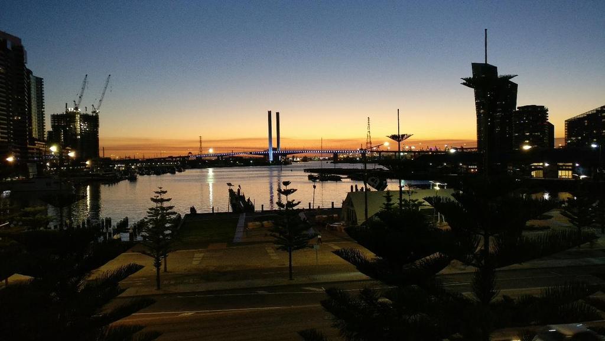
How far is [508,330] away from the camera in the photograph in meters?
10.9

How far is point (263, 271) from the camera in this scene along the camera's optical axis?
727 inches

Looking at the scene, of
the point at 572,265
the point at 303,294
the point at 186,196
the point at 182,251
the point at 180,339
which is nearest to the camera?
the point at 180,339

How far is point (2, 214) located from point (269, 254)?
12060mm

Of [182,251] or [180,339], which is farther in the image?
[182,251]

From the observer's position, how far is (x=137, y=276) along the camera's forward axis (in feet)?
59.1

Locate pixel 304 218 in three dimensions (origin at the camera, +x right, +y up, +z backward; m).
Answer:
(0.15, -3.38, -29.70)

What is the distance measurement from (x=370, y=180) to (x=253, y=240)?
31.5 feet

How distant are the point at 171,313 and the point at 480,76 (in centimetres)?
1105

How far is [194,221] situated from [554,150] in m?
65.1

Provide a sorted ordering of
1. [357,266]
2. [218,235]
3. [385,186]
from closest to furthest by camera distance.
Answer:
[357,266] < [218,235] < [385,186]

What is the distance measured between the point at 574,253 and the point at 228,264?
16677 millimetres

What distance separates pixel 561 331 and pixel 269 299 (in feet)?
28.2

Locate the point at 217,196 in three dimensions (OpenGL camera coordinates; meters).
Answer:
(-15.20, -4.71, -75.81)

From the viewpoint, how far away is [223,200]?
68.5 metres

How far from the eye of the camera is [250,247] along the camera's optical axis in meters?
23.9

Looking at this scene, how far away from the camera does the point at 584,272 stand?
1722cm

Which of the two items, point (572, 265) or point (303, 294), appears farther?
point (572, 265)

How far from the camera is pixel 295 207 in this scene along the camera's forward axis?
57594 mm

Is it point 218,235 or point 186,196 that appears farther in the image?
point 186,196

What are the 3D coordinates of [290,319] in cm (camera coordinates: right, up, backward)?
(-33, -430, -1225)

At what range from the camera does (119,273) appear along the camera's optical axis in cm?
788

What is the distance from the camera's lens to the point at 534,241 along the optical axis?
5.87 metres
